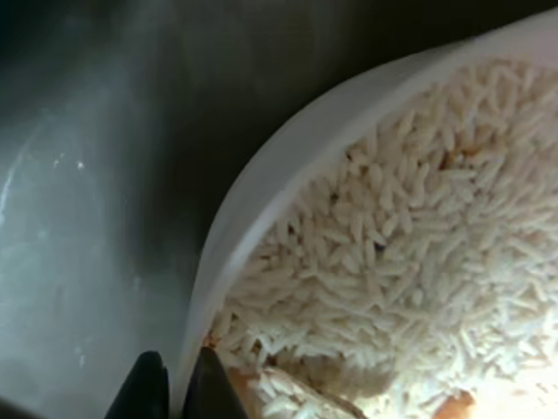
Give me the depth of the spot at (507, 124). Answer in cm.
11.5 cm
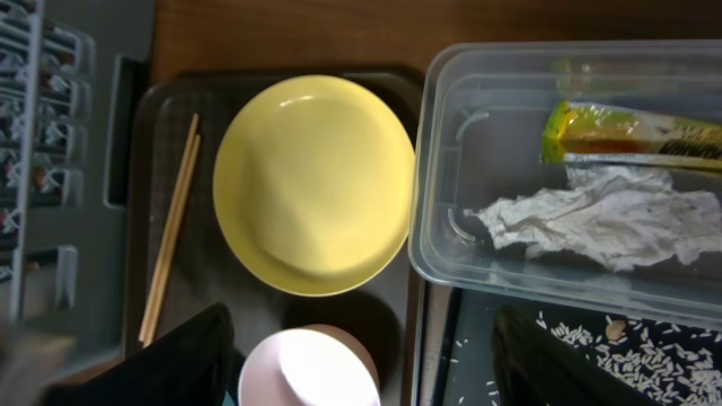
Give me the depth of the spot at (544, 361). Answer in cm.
6.7 cm
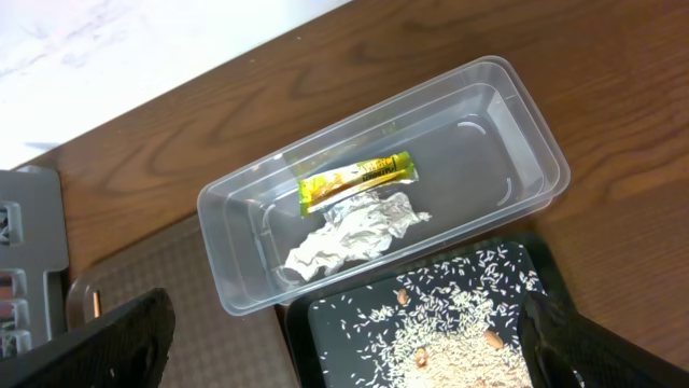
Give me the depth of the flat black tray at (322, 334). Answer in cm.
39.6 cm
